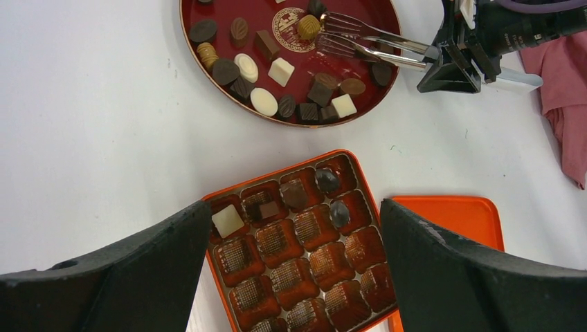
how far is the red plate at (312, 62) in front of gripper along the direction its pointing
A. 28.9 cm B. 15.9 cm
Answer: A.
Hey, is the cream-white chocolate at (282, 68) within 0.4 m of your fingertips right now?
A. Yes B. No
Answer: A.
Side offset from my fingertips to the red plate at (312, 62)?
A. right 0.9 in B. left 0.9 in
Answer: A.
